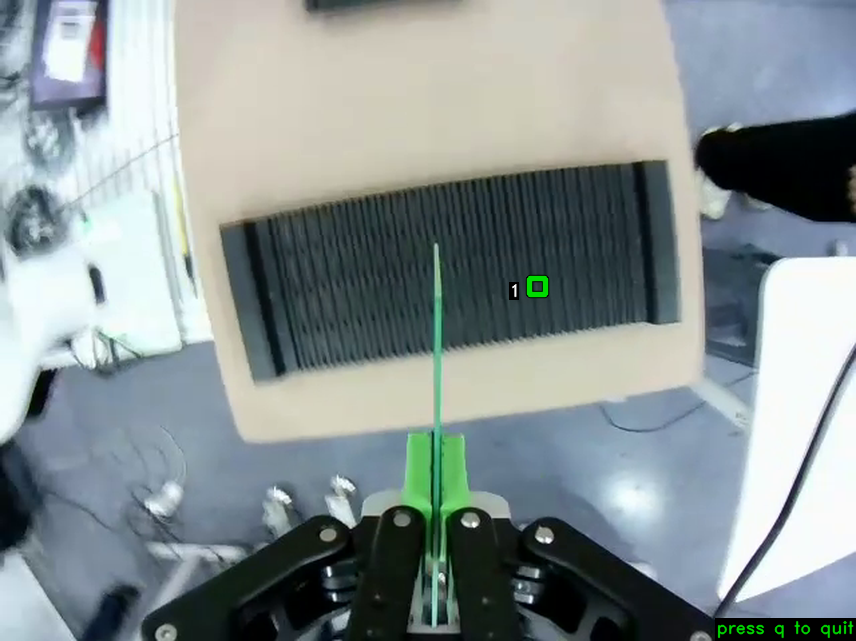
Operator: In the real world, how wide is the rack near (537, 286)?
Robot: From the image, the width of the rack near (537, 286) is estimated at 175mm.
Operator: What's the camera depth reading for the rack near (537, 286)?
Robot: The rack near (537, 286) appears at a camera distance of 501mm.
